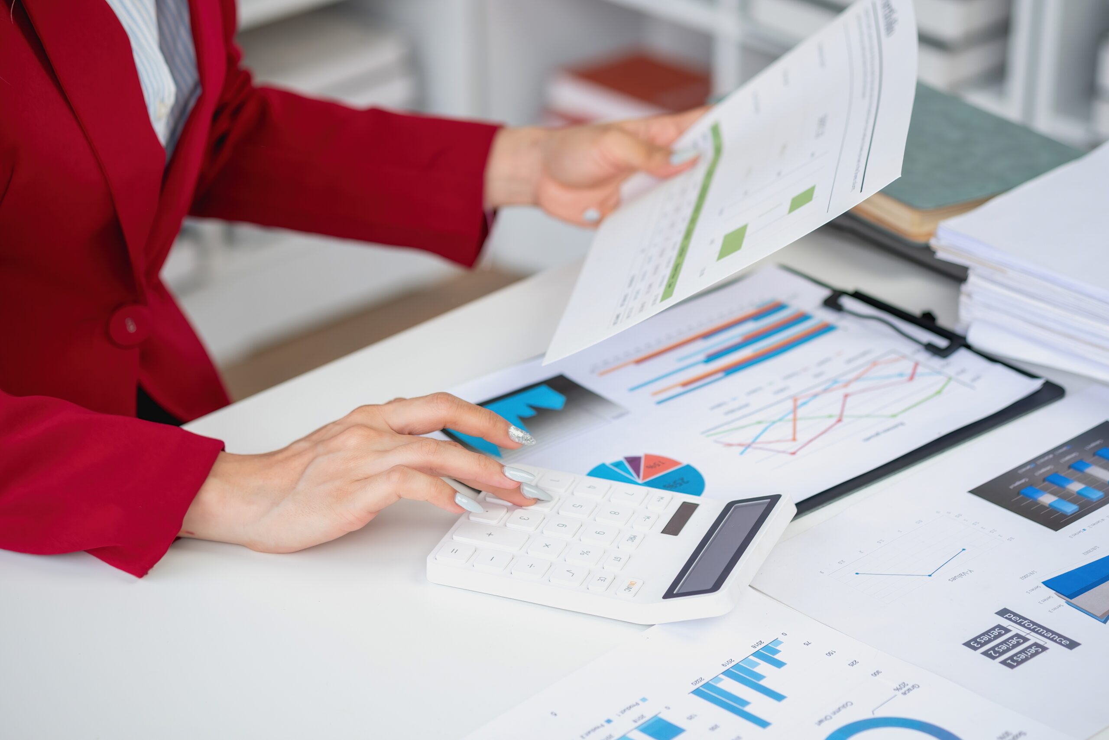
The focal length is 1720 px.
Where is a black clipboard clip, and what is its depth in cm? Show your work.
Pixel: (902, 315)
Edges: (828, 294), (964, 346)
Span in pixels = sqrt((964 - 828)^2 + (346 - 294)^2) = 146 px
Real span: about 7.1 cm
Depth = focal length * real span / span in pixels = 1720 * 7.1 / 146 = 83.6 cm
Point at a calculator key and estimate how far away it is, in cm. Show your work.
Pixel: (490, 536)
Edges: (455, 530), (526, 542)
Span in pixels = sqrt((526 - 455)^2 + (542 - 530)^2) = 72 px
Real span: about 3.0 cm
Depth = focal length * real span / span in pixels = 1720 * 3.0 / 72 = 71.7 cm
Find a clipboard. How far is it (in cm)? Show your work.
Pixel: (941, 352)
Edges: (799, 503), (1058, 385)
Span in pixels = sqrt((1058 - 799)^2 + (503 - 385)^2) = 285 px
Real span: about 12.9 cm
Depth = focal length * real span / span in pixels = 1720 * 12.9 / 285 = 77.9 cm
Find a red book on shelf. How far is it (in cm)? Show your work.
Pixel: (626, 88)
Edges: (547, 96), (709, 80)
Span in pixels = sqrt((709 - 547)^2 + (96 - 80)^2) = 163 px
Real span: about 16.5 cm
Depth = focal length * real span / span in pixels = 1720 * 16.5 / 163 = 174.1 cm
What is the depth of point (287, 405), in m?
0.84
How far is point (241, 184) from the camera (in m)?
0.98
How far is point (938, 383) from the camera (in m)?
0.81
